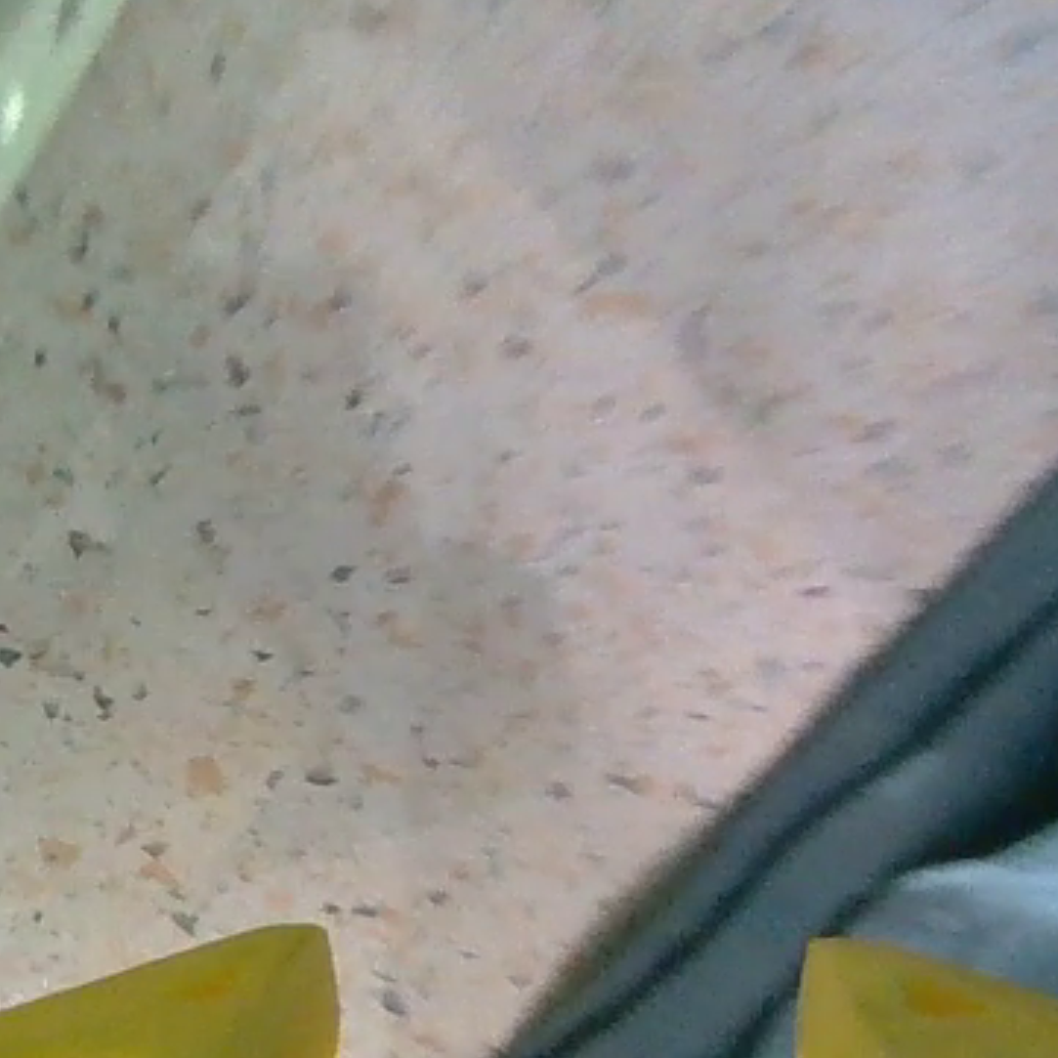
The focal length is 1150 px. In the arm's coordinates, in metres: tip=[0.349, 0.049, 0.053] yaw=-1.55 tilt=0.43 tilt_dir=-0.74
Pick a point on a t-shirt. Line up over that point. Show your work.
T-shirt: at (992, 754)
Going straight down, the gripper lands at: (458, 810)
Offset right in the image: about 0.072 m
Offset up in the image: about 0.001 m
Image right, in the arm's axes = (cos(yaw), sin(yaw)) = (cos(-1.55), sin(-1.55)) = (0.021, -1.000)
Image up, in the arm's axes = (-sin(yaw), cos(yaw)) = (1.000, 0.021)
Move = offset right * image right + offset up * image up = 0.072 * (0.021, -1.000) + 0.001 * (1.000, 0.021) = (0.003, -0.072) m
Goal = tip + move = (0.349, 0.049) + (0.003, -0.072) = (0.352, -0.023) m
Distance to move = sqrt(0.003^2 + (-0.072)^2) = 0.072 m
Already lined up (within 0.02 m)? 0.072 >= 0.02, so no
